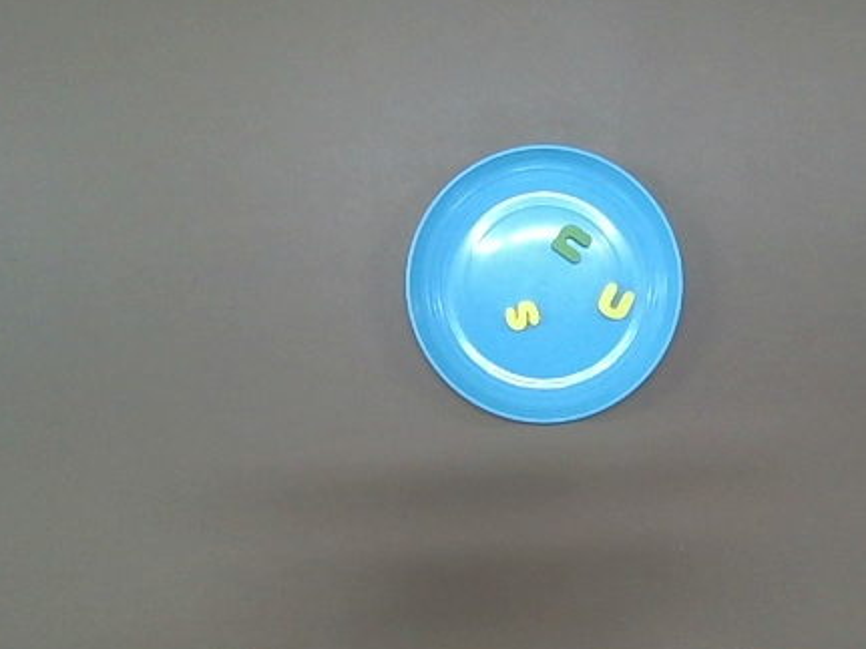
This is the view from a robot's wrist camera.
Q1. How far back from the lens is the blue plate? In cm, please. Round it. Number only.
A1. 57

Q2. how wide would u say the blue plate is
In cm, please. Round it. Number only.
A2. 20

